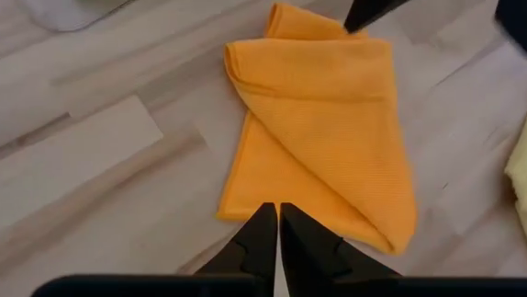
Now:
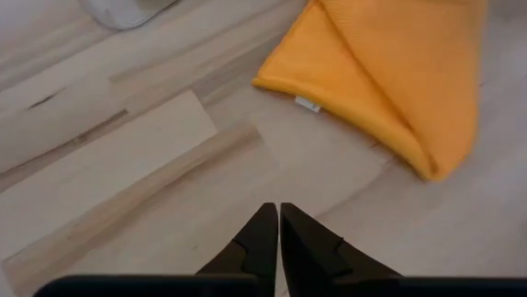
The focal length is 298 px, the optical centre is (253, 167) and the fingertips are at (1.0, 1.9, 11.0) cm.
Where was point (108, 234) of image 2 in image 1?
[53, 236]
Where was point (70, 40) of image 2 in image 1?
[4, 39]
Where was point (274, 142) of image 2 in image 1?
[217, 146]
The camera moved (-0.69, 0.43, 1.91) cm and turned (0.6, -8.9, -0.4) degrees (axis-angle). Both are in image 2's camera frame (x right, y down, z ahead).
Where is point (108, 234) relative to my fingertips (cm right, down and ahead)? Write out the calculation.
Match in image 1: (53, 236)
Lens distortion: small
Corrected for the turn = (53, 236) rotated by (-0.6, 8.9, 0.4) degrees = (113, 232)
Shift in x = 113 - 108 = 5 px, too small to triangulate
Estimated depth: about 21.0 cm
Right of the camera = (x - centre x) * depth / focal length = (108 - 253) * 21.0 / 298 = -10.2 cm
Down from the camera = (y - centre y) * depth / focal length = (234 - 167) * 21.0 / 298 = 4.7 cm
From the fingertips = (right, down, depth) - fingertips = (-10.2, 4.7, 21.0) - (1.0, 1.9, 11.0) = (-11.2, 2.8, 10.0) cm
Between the fingers? no
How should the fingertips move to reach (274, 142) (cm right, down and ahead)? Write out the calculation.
Match in image 1: (217, 146)
Lens distortion: small
Corrected for the turn = (217, 146) rotated by (-0.6, 8.9, 0.4) degrees = (264, 149)
Shift in x = 264 - 274 = -10 px
Pixels from centre = 264 - 253 = 11 px
Depth = (focal length * move right - pixels from centre * move ahead) / shift = (298 * (-0.69) - 11 * 1.91) / (-10) = (-205.62 - 21.01) / (-10) = -226.63 / (-10) = 22.7 cm
Right of the camera = (x - centre x) * depth / focal length = (274 - 253) * 22.7 / 298 = 1.6 cm
Down from the camera = (y - centre y) * depth / focal length = (142 - 167) * 22.7 / 298 = -1.9 cm
From the fingertips = (right, down, depth) - fingertips = (1.6, -1.9, 22.7) - (1.0, 1.9, 11.0) = (0.6, -3.8, 11.7) cm
Between the fingers? no
